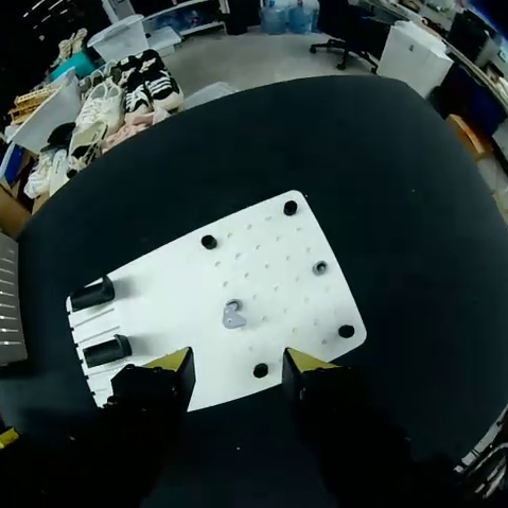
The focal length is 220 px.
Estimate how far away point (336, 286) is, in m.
0.184
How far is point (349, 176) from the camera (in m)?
0.211
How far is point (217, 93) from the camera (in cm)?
118.6
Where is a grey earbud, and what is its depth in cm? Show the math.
Pixel: (232, 314)
Edges: (228, 302), (236, 328)
Apparent size = sqrt((236 - 228)**2 + (328 - 302)**2) = 27 px
True size ~ 2.1 cm
Depth = focal length * true size / apparent size = 220 * 2.1 / 27 = 17.1 cm
